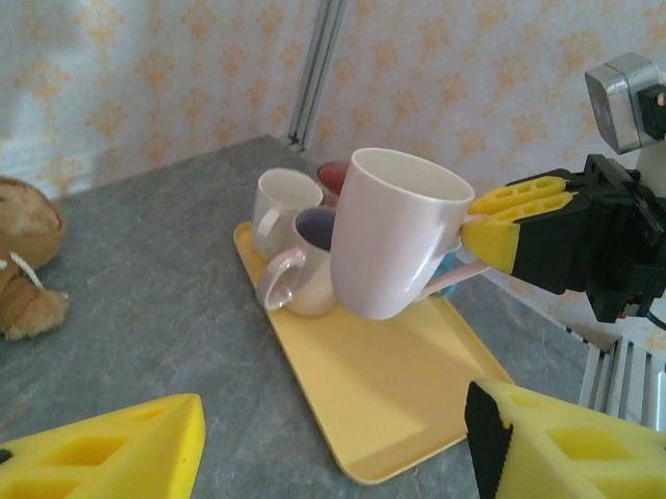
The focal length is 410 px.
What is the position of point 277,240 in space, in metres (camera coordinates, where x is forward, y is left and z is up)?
(0.501, 0.062, 0.012)

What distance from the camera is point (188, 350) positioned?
17.54 inches

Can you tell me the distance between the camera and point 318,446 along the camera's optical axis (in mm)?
410

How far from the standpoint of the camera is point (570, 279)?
0.244m

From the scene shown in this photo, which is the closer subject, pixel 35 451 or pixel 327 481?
pixel 35 451

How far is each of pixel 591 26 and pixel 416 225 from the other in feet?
1.732

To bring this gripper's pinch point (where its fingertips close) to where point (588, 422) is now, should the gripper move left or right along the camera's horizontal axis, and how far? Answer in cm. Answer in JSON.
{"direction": "right", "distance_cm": 4.4}

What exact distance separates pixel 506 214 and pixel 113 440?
0.237 m

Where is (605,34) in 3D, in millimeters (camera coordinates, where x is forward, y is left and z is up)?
(547, -374, 291)

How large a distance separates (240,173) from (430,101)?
0.358 m

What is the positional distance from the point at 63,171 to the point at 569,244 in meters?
0.594

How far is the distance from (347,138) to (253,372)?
1.854 ft

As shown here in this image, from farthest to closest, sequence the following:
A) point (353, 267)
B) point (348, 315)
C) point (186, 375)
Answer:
point (348, 315) → point (186, 375) → point (353, 267)

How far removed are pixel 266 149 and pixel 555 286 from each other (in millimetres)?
653

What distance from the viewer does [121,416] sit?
0.077 meters

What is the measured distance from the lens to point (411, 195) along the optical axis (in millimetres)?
226

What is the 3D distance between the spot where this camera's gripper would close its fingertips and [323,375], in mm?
388

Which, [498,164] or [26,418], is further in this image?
[498,164]

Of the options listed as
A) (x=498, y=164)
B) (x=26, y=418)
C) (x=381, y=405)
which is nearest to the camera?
(x=26, y=418)

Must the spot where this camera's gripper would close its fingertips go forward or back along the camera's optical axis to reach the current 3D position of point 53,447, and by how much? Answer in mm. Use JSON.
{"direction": "back", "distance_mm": 26}

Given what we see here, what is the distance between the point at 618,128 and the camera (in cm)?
20.8

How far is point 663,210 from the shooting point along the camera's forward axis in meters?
0.209

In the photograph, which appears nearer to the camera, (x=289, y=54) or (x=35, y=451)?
(x=35, y=451)

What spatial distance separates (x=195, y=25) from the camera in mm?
573

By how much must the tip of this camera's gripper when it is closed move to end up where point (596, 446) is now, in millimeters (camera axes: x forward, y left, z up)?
(-24, -45, 1)

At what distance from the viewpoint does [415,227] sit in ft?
0.775

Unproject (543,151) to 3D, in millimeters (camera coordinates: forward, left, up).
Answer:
(646, -343, 158)
